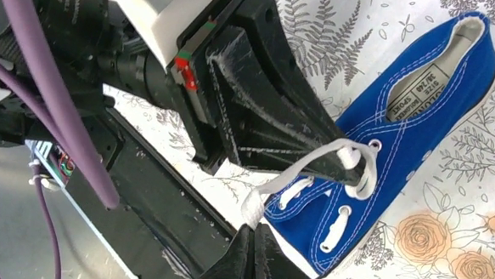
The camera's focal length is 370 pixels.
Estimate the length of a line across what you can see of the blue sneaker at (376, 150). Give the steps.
Actual size ≈ 19.3 cm
Endpoints: (293, 247), (488, 21)
Size in the image = sqrt((488 - 293)^2 + (247 - 21)^2) = 298 px
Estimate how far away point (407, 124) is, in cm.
24.0
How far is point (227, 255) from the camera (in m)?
0.105
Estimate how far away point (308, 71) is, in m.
0.332
